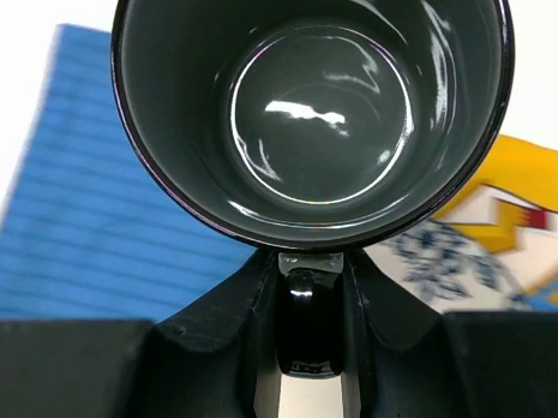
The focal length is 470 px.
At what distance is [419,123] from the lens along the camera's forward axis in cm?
13.6

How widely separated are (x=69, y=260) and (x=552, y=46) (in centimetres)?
36.2

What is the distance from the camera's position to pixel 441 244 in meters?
0.29

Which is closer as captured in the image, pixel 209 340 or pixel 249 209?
pixel 209 340

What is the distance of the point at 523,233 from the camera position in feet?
1.02

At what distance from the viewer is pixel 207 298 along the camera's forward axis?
0.09 m

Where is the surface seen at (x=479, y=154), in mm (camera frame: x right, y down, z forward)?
(44, -12, 101)

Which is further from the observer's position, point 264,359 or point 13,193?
point 13,193

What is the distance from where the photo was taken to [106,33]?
315 millimetres

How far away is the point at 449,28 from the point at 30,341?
0.373ft

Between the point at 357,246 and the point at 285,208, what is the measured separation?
38 mm

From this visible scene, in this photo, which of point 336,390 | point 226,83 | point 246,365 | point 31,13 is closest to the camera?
point 246,365

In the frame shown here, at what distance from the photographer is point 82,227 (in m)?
0.31

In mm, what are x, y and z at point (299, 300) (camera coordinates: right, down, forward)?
(5, 22, 118)

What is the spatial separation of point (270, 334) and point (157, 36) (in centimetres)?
7.3

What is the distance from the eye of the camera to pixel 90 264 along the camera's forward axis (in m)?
0.30

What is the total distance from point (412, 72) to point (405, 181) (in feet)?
0.11

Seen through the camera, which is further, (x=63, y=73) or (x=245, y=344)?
(x=63, y=73)

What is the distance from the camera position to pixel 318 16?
13.5 centimetres

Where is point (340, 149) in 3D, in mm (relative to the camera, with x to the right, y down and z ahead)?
(19, -18, 142)

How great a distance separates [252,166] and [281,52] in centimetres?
3.6

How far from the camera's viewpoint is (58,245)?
305 millimetres

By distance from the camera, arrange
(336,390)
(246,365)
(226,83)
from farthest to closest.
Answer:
(336,390) > (226,83) > (246,365)
